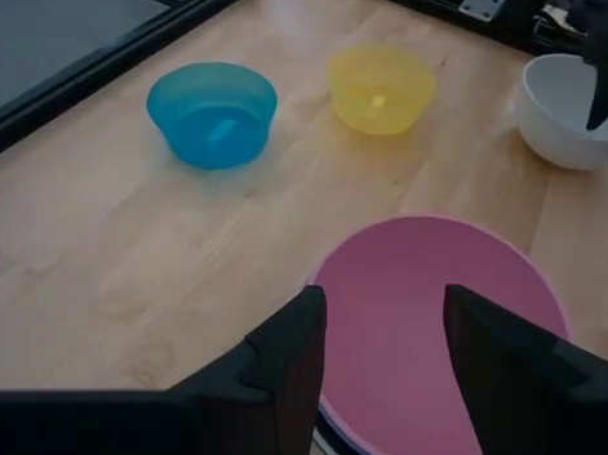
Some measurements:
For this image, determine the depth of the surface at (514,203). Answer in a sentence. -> The range from the camera to the surface at (514,203) is 412 mm.
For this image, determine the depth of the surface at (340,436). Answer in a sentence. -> The range from the camera to the surface at (340,436) is 219 mm.
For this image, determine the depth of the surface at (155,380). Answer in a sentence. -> The range from the camera to the surface at (155,380) is 299 mm.
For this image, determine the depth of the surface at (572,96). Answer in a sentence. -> The range from the camera to the surface at (572,96) is 456 mm.
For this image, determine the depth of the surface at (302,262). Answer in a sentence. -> The range from the camera to the surface at (302,262) is 360 mm.
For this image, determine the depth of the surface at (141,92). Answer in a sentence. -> The range from the camera to the surface at (141,92) is 480 mm.
